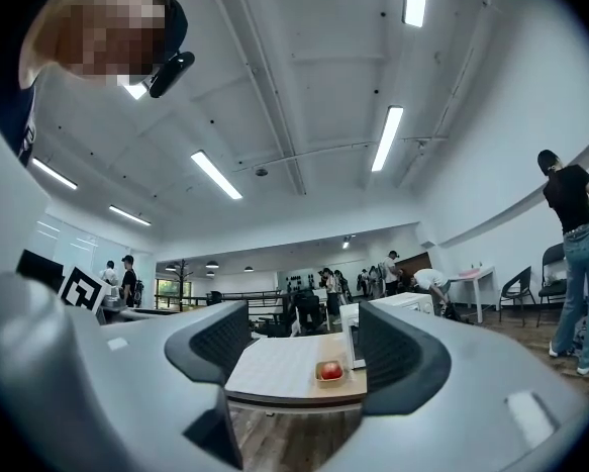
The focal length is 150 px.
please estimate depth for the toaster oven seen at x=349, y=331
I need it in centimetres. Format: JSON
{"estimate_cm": 57.9}
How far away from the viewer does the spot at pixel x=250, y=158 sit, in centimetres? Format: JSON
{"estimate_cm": 280.7}
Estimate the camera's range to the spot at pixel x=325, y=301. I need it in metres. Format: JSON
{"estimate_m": 3.661}
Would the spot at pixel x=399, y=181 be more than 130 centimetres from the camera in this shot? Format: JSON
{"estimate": true}
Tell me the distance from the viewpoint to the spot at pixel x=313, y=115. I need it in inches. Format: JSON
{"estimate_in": 78.7}
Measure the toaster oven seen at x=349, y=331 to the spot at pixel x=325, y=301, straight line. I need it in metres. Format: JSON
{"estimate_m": 3.374}
